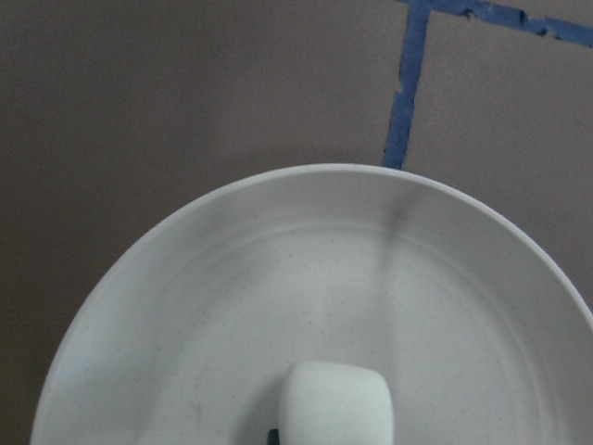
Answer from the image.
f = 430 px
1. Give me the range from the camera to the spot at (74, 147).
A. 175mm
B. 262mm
A.
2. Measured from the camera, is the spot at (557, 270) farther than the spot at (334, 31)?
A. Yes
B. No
B.
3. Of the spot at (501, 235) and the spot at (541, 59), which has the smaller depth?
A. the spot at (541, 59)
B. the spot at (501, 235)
B.
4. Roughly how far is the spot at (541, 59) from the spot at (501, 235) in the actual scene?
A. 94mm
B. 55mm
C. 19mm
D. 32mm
A.
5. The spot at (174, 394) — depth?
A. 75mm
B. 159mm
B.
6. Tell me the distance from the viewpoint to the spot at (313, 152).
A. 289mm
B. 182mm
B.
